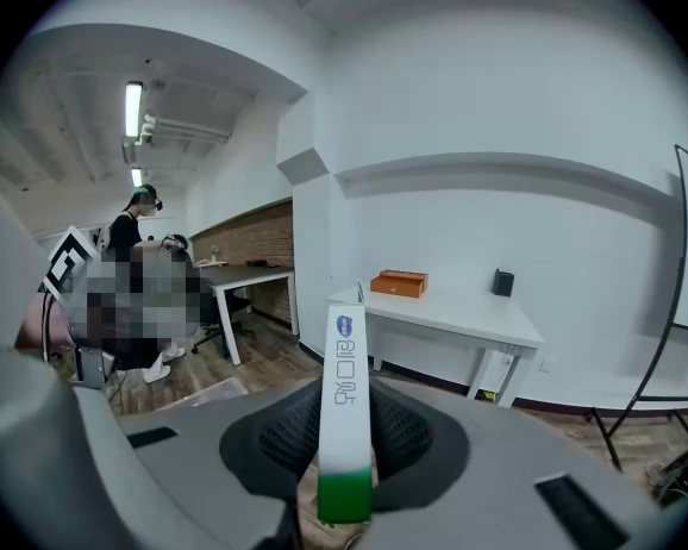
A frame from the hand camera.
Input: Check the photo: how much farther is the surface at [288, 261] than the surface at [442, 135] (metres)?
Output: 1.42
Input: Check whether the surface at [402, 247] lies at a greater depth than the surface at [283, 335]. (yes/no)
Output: No.
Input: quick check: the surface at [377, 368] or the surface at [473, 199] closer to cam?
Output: surface at [473, 199]
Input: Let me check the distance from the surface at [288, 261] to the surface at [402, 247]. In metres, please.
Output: 1.58
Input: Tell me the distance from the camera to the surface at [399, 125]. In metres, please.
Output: 1.15
